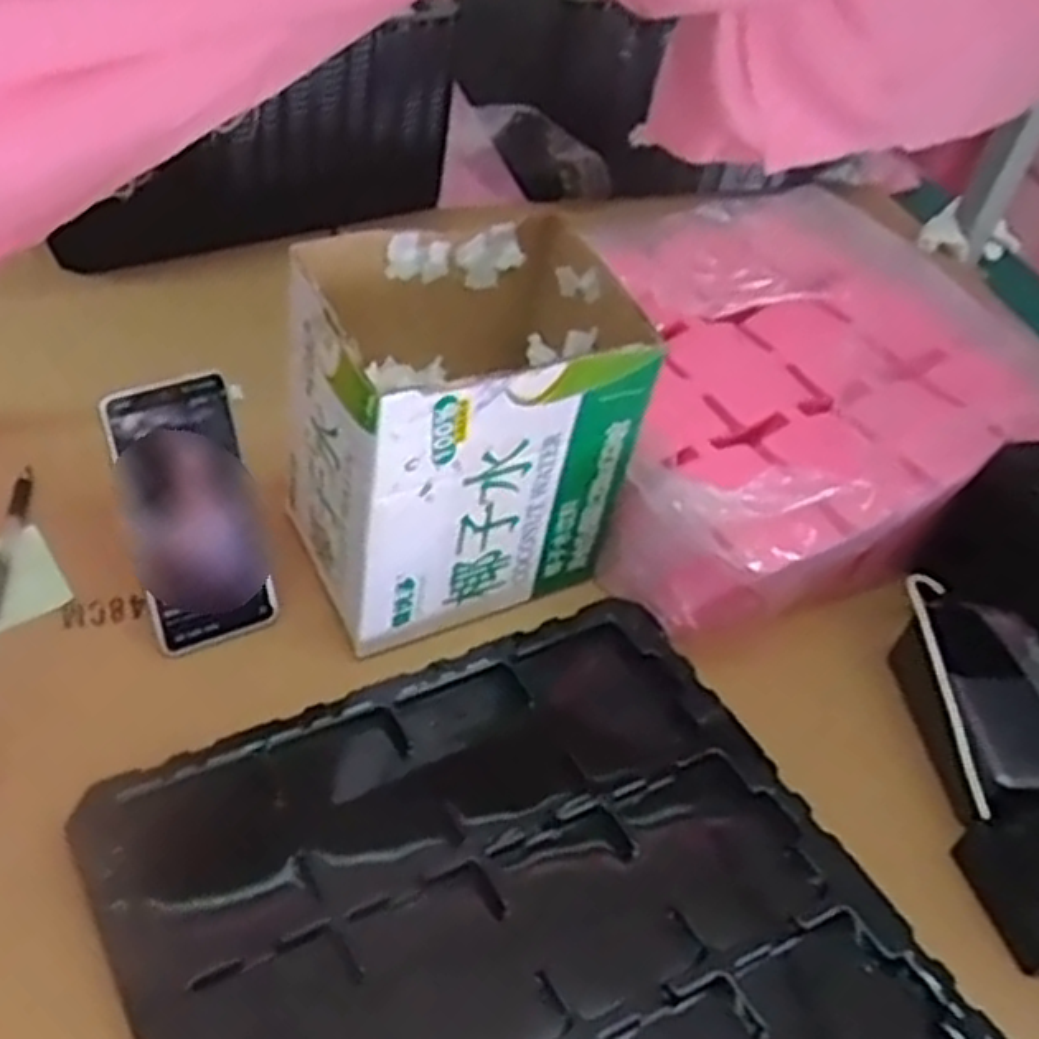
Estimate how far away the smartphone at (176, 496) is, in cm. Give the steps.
Edge pixels: (160, 384), (219, 641)
Physical size across the line of sight ≈ 16.4 cm
Size in the image = √((219 - 160)² + (641 - 384)²) = 264 px
Focal length ≈ 1110 px
Depth = focal length × physical size / size in the image = 1110 × 16.4 / 264 = 69.0 cm
